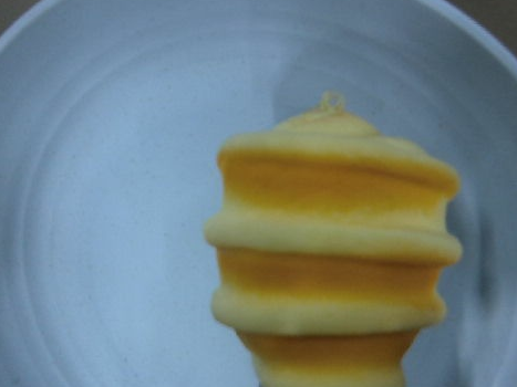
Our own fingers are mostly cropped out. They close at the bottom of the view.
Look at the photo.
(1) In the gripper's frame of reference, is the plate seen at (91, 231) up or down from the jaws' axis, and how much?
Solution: 0.040 m up
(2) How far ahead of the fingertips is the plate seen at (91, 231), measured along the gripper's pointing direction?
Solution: 0.026 m
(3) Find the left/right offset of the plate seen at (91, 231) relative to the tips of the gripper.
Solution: 0.080 m left
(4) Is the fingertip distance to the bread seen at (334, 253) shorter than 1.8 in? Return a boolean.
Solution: False
